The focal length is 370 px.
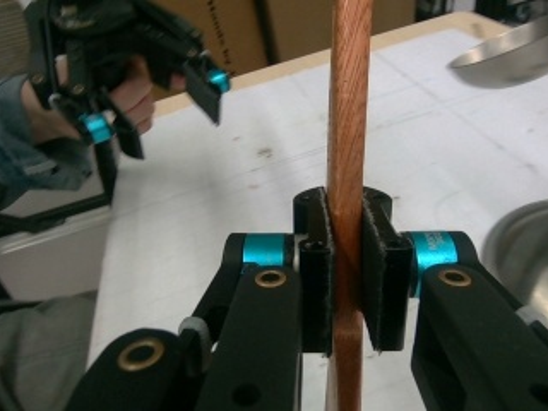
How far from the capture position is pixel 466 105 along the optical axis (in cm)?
38.8

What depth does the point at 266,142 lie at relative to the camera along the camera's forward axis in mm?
420

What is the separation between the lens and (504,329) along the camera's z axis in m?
0.052

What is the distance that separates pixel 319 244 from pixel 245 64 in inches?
68.51

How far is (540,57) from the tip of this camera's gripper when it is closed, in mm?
136

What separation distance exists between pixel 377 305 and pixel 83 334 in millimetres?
357

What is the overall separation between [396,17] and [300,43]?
1.767ft

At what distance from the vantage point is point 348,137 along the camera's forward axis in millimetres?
85

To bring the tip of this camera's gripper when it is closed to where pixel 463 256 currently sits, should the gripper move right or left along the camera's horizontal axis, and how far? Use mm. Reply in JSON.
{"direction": "right", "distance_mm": 24}

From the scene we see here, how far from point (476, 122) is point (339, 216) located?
13.54 inches

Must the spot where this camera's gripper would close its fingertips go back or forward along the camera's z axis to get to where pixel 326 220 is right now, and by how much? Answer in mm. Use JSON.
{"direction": "back", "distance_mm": 23}

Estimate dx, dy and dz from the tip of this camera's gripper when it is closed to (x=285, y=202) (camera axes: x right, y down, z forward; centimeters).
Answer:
(-0.7, -0.9, 22.8)

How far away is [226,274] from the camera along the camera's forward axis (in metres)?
0.080

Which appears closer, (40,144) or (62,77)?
(62,77)

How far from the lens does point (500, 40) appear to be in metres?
0.204

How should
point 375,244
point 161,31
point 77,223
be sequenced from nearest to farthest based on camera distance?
point 375,244 → point 161,31 → point 77,223

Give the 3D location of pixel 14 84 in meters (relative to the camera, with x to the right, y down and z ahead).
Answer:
(-0.228, -0.106, 0.343)

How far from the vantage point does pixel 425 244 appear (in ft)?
0.267

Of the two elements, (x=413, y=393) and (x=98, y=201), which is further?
(x=98, y=201)

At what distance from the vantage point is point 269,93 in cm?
51.2

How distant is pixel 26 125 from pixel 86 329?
0.195 m

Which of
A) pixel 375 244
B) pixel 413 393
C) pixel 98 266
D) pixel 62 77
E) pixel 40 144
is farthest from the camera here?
pixel 98 266

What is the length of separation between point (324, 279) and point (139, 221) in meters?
0.326

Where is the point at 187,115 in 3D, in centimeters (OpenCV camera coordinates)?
(-11.7, -12.3, 51.8)

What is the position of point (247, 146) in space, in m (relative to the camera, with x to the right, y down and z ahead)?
(-0.029, -0.067, 0.425)

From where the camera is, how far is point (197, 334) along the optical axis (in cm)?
6.1
